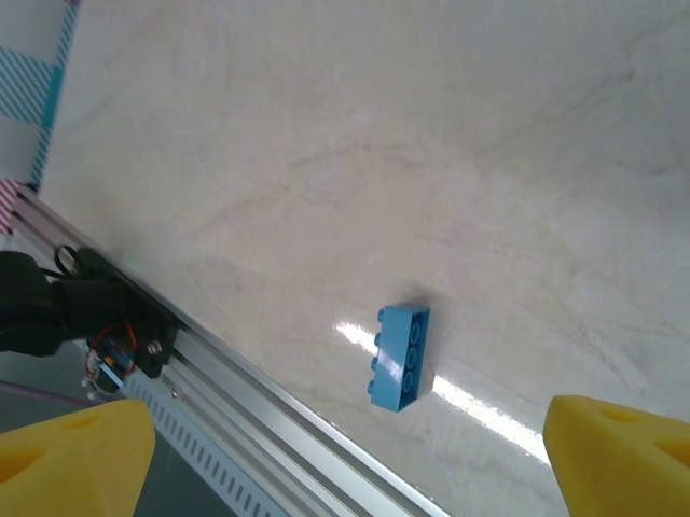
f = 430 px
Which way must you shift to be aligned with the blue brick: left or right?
Pretty sure it's right.
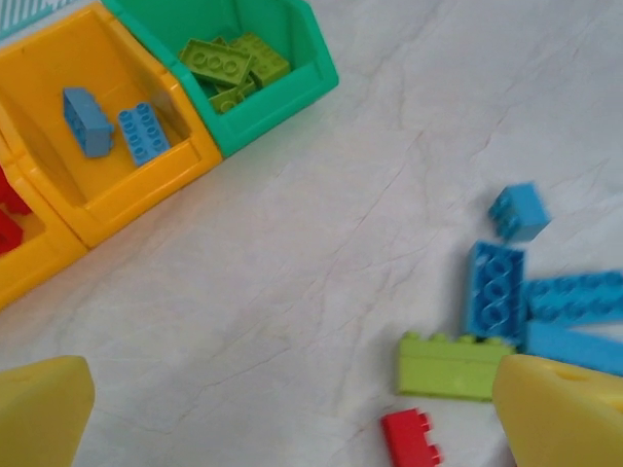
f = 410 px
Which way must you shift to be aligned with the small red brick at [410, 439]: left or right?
Pretty sure it's right.
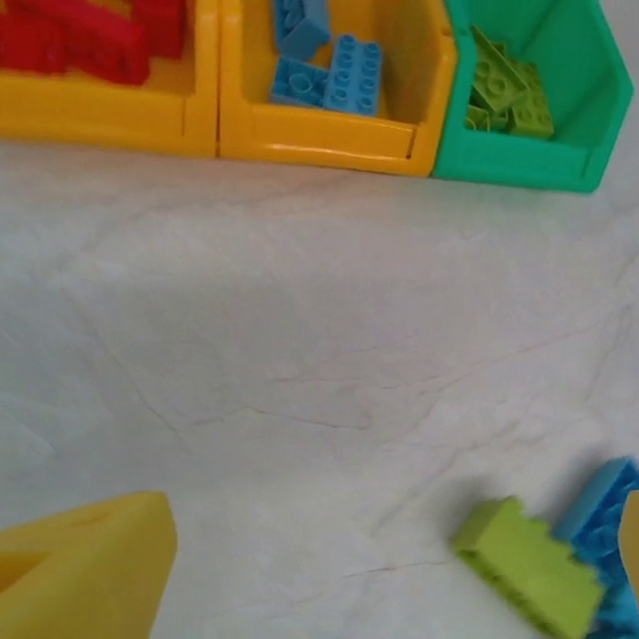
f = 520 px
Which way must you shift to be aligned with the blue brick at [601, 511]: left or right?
Pretty sure it's right.
